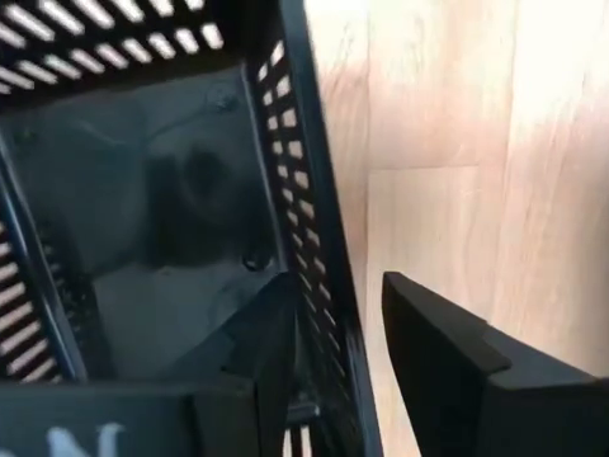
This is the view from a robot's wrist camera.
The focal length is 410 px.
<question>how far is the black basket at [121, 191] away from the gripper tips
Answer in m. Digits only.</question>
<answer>0.081</answer>
